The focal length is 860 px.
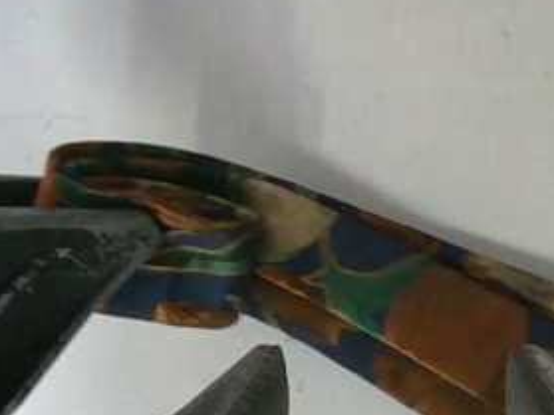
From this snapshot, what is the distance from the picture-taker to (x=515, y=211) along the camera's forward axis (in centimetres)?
25.4

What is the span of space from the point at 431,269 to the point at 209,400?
15.4cm

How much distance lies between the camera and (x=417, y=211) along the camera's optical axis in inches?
10.90

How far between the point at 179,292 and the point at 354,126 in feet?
0.27

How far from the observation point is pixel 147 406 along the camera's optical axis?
1.171 ft

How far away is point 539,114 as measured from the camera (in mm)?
251

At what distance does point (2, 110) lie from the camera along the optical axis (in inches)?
16.69

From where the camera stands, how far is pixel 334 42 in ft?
0.99

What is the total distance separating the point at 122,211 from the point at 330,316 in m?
0.08

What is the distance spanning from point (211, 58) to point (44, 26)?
105 millimetres

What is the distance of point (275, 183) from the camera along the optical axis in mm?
300

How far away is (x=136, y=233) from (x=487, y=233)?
107mm

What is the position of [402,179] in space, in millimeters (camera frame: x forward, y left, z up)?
(281, -42, 9)

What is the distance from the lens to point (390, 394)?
0.28 m

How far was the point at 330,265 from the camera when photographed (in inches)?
11.16

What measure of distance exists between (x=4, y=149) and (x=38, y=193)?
15.4cm

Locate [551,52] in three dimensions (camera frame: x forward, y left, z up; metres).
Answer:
(0.249, -0.082, 0.046)

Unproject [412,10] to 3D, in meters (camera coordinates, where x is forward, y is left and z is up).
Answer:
(0.281, -0.045, 0.064)
